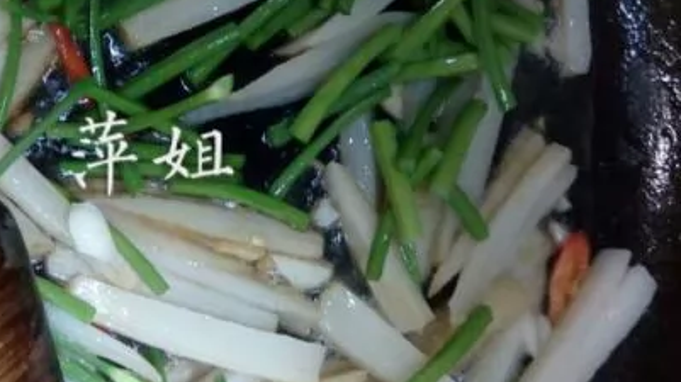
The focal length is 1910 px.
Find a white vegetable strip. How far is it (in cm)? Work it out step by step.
Position in the image: (202, 337)
Opposite edges: (73, 292), (318, 370)
Apparent size = √((318 − 73)² + (370 − 292)²) = 257 px
Actual size ≈ 6.1 cm
Distance from the camera = focal length × actual size ÷ apparent size = 1910 × 6.1 ÷ 257 = 45.3 cm
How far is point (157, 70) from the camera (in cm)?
44.0
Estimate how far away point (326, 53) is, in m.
0.452
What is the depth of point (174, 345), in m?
0.450
